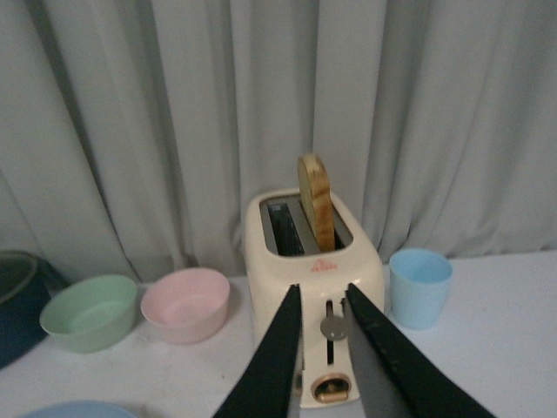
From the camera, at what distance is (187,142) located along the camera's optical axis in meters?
0.422

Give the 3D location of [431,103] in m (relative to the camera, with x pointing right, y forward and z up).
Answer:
(0.182, 0.413, 0.132)

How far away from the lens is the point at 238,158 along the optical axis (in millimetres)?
440

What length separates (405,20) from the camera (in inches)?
15.49

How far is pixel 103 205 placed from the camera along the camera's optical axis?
48.3 centimetres

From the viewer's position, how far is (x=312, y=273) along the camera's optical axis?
30.0 cm

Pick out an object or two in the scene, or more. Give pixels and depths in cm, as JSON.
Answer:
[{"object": "cream two-slot toaster", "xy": [312, 262], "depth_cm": 31.3}]

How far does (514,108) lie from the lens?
0.444m

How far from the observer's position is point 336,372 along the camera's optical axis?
0.321 meters

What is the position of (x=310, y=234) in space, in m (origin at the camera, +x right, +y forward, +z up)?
(0.033, 0.363, -0.022)

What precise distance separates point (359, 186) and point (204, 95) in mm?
223

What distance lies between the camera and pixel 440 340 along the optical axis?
426mm

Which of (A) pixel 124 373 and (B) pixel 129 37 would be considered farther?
(A) pixel 124 373

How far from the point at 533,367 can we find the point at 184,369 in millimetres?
399

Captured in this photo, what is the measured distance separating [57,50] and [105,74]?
2.32 inches

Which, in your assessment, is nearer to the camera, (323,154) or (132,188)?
(323,154)

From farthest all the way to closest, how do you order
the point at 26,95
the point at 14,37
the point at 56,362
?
the point at 56,362, the point at 26,95, the point at 14,37

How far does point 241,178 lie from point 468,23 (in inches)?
12.21
